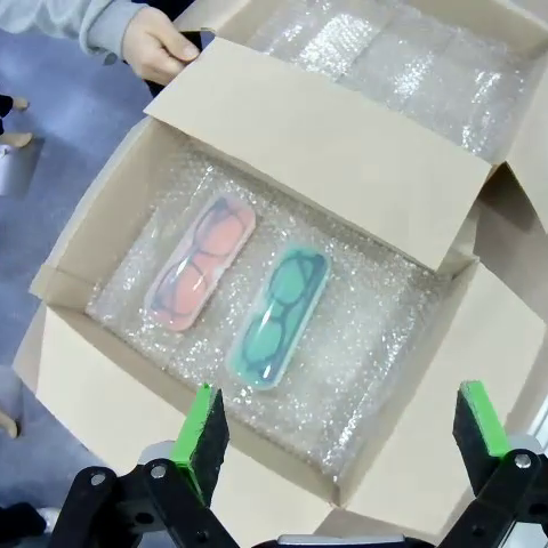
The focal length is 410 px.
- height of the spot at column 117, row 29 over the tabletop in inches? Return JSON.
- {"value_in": 4.8}
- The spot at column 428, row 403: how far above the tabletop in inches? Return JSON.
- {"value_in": 3.9}
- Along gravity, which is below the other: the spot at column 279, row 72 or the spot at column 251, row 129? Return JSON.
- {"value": "spot at column 251, row 129"}
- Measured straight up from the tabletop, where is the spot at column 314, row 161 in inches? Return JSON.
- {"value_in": 2.8}
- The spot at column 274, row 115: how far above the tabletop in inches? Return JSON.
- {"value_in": 3.1}
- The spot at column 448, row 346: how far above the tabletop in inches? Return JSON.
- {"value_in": 4.1}
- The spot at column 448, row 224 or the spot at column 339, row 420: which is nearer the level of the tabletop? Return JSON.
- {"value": "spot at column 339, row 420"}
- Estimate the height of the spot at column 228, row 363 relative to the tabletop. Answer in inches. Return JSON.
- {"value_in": 0.0}
